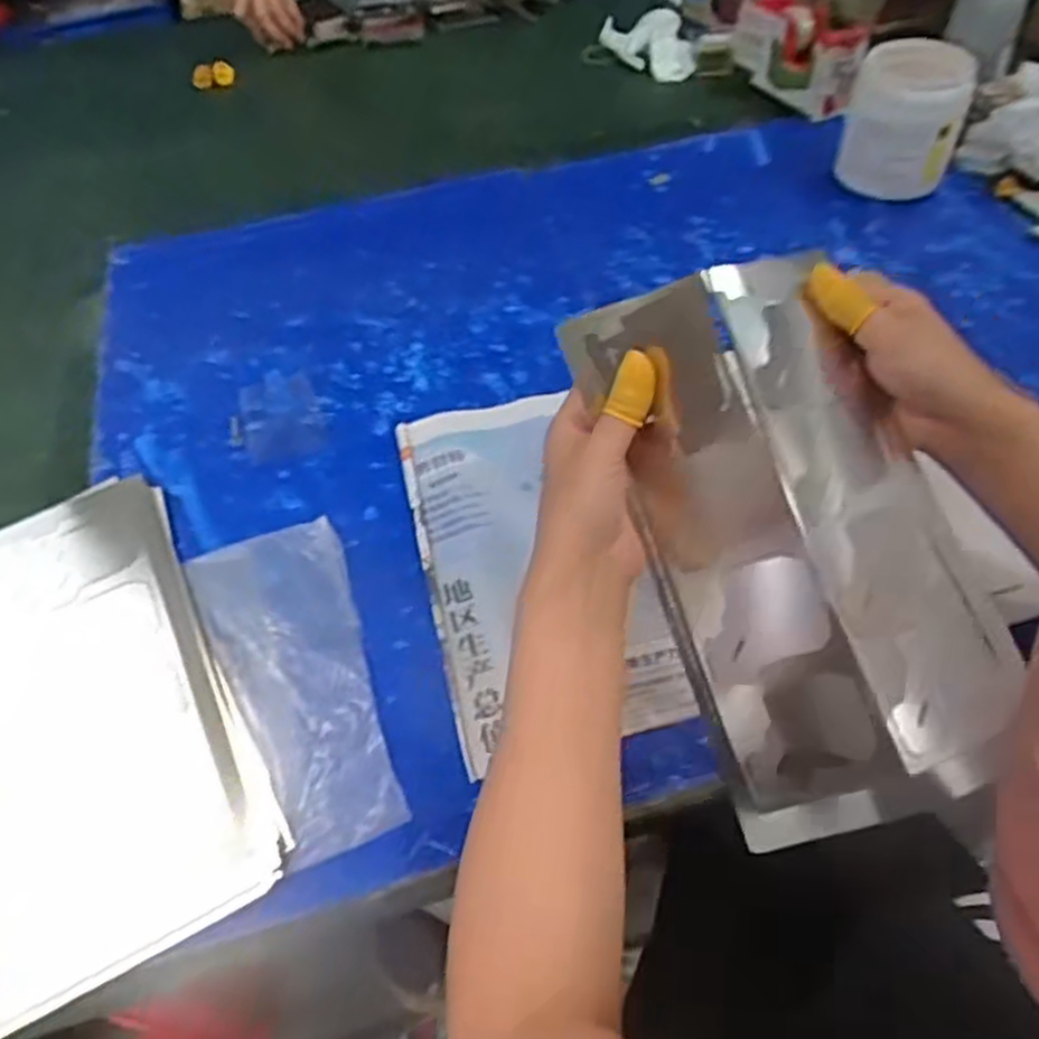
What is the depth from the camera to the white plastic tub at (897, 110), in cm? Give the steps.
Opposite edges: (932, 39), (875, 199)
Real span across the line of sight ~ 15.5 cm
Apparent span = sqrt((932 - 875)**2 + (199 - 39)**2) = 170 px
Focal length ~ 830 px
Distance from the camera = focal length * real span / apparent span = 830 * 15.5 / 170 = 75.7 cm
